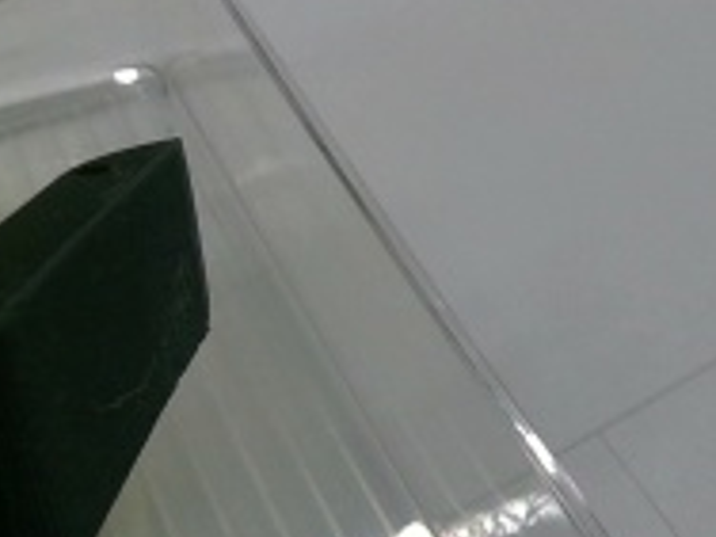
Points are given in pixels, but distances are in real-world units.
Between the point at x=264, y=192 and the point at x=451, y=436, the distance is 3.7 in.
The depth of the point at x=222, y=249 is 9.3 in.
From the lens, the point at x=203, y=177 is about 10.0 in away.
The 3D distance between the point at x=203, y=177 and the point at x=222, y=249 comes to 1.1 in.
From the viewpoint of this photo, the point at x=443, y=455 is 7.8 in away.
The camera sees the point at x=516, y=234 at a depth of 9.5 in.
